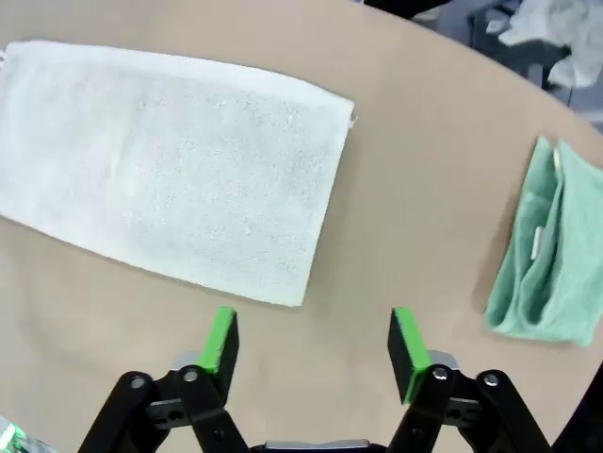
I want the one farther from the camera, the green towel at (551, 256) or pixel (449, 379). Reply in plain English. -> The farther one is the green towel at (551, 256).
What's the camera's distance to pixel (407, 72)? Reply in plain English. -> 25 cm from the camera.
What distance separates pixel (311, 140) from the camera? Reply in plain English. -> It's 26 cm away.
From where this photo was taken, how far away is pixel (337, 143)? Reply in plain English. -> Close to 26 cm.
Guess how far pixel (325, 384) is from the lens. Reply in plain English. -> It's about 30 cm away.
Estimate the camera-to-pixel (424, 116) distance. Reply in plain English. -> Maybe 26 cm.
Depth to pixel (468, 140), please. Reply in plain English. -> Roughly 26 cm from the viewpoint.
